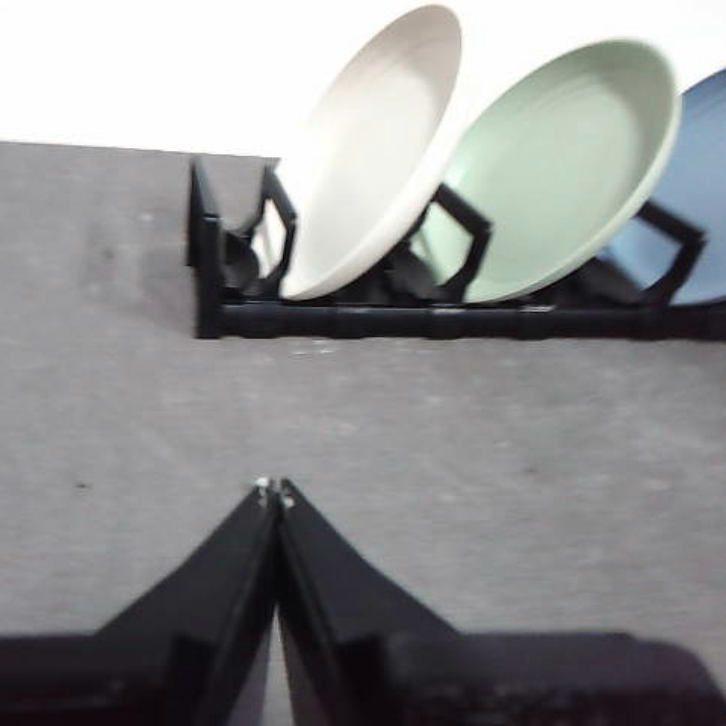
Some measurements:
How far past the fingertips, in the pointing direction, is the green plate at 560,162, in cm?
38.3 centimeters
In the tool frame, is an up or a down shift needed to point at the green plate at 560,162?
up
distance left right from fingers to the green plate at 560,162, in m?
0.198 meters right
